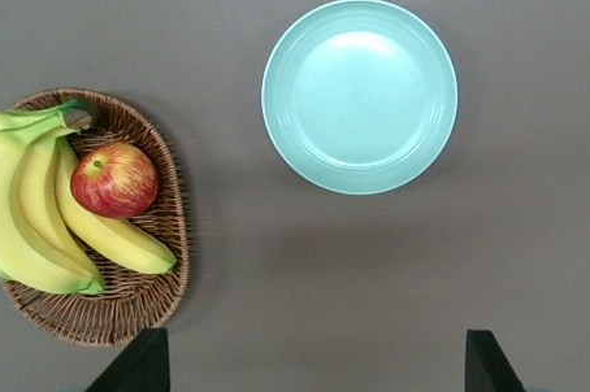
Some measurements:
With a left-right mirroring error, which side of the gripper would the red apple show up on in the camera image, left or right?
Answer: Right
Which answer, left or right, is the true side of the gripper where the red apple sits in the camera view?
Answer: Left
